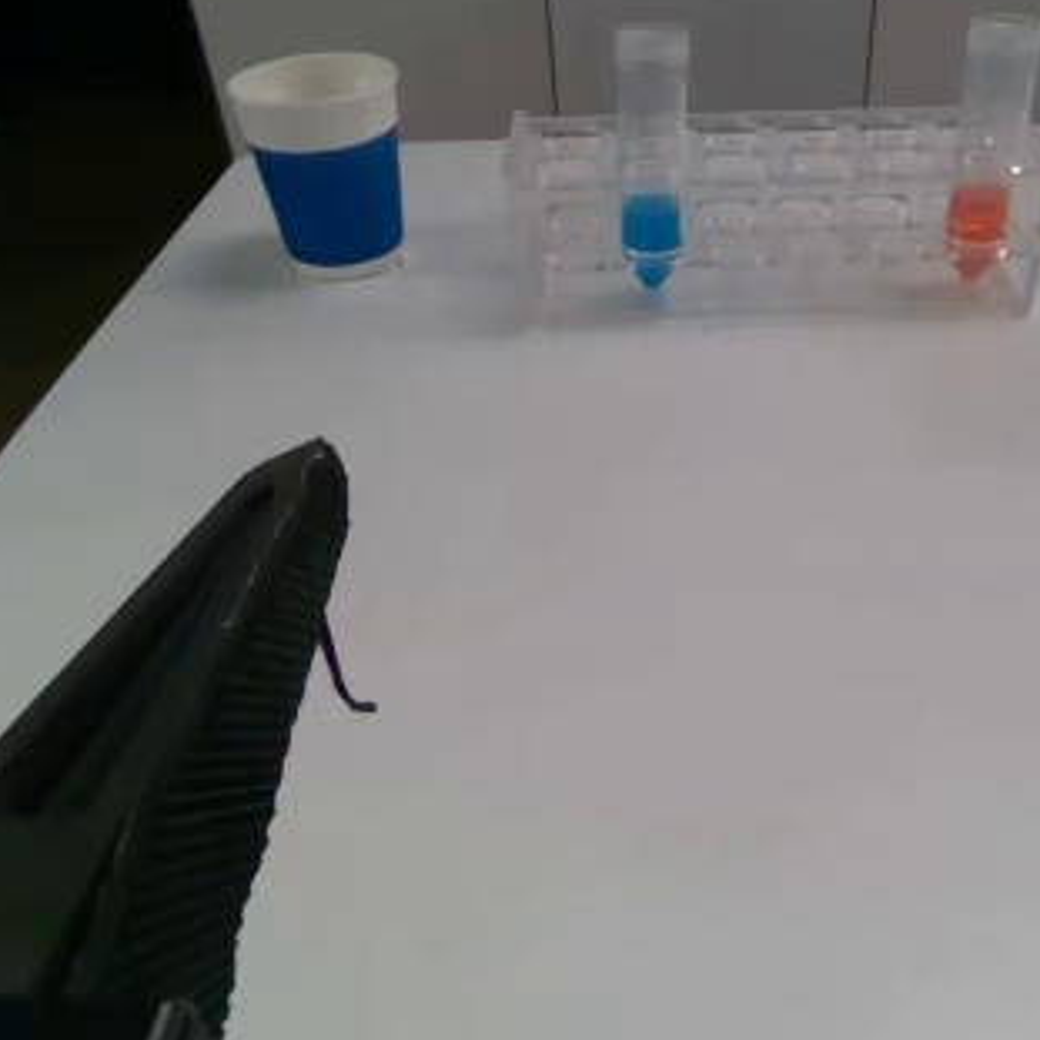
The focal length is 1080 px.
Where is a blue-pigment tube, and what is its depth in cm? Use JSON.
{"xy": [650, 41], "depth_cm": 45.7}
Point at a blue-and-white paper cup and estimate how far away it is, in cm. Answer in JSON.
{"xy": [316, 101], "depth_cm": 47.8}
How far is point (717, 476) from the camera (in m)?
0.41
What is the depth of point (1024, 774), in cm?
29.9
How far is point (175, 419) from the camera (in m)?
0.44
